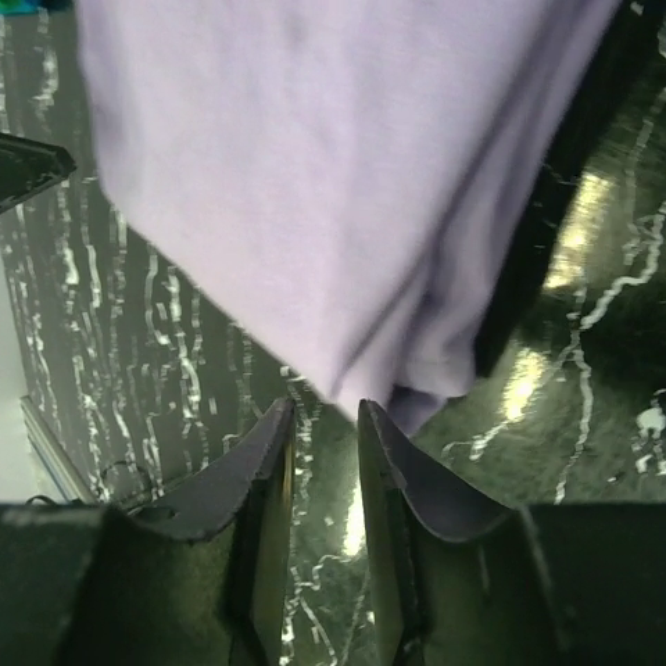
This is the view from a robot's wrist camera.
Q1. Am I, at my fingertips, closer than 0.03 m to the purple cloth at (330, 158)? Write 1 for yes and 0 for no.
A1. 0

